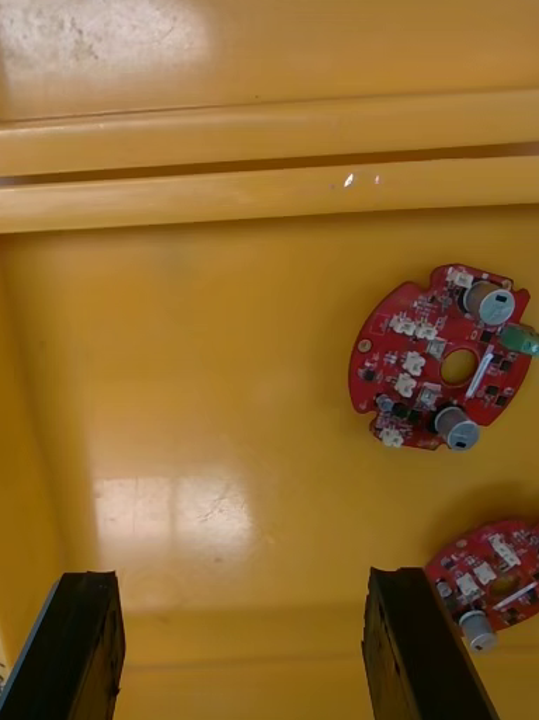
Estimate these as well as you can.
Input: Camera-wise, point [361, 198] or the spare board at [442, 354], which is closer?
Output: point [361, 198]
Input: Less than 600 mm from the camera: is that where point [494, 404] is? Answer yes or no.
Output: yes
Input: The yellow bin at [135, 383] vs point [247, 101]: is the first one farther from the camera? Answer yes or no.
Output: yes
Input: How far does the camera sit from point [273, 17] (mm)?
Output: 211
Input: Camera-to-point [4, 440] range (mm)?
Output: 251
Input: From the spare board at [442, 354], how far is the yellow bin at [135, 383] (mm)?
Output: 146
Input: What's the z-distance of point [117, 242] from the camera (mm)?
Output: 241
